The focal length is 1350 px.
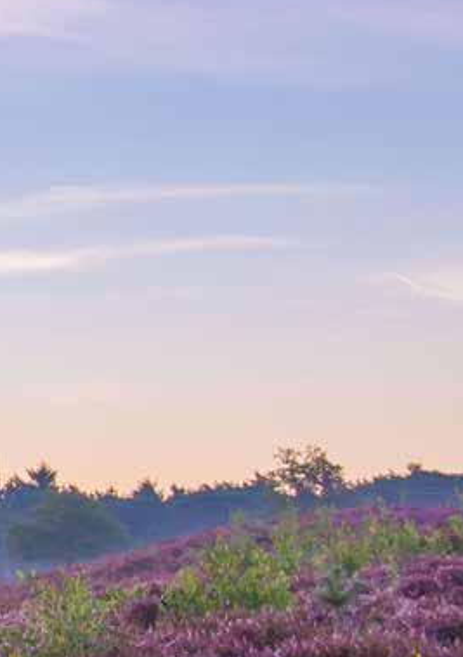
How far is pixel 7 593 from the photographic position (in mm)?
26845

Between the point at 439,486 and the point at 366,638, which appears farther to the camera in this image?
the point at 439,486

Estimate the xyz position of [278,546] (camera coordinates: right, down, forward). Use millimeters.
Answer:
(712, 3351, 20610)

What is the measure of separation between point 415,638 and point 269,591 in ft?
12.0

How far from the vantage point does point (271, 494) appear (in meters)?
54.0

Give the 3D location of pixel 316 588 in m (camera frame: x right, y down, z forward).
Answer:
(1.02, 3.13, 16.19)

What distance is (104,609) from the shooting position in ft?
43.7

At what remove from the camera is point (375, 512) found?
33845mm

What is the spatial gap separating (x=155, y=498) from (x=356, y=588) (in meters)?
54.8

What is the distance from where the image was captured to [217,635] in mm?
12236

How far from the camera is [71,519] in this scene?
52.5m

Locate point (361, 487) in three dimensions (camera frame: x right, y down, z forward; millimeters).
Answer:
(5635, 6977, 58976)

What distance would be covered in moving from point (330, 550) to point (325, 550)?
662 mm

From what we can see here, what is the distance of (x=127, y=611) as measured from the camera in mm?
15371

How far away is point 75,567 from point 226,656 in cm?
2228

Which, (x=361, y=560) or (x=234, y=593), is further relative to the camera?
(x=361, y=560)

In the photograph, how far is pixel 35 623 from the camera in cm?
1309

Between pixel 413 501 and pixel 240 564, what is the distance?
143 feet

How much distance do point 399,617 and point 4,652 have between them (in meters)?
3.93

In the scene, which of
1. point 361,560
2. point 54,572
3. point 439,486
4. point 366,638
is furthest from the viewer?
point 439,486

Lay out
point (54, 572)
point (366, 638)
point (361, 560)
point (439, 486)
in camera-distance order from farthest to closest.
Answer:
point (439, 486) → point (54, 572) → point (361, 560) → point (366, 638)

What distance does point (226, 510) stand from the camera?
224ft
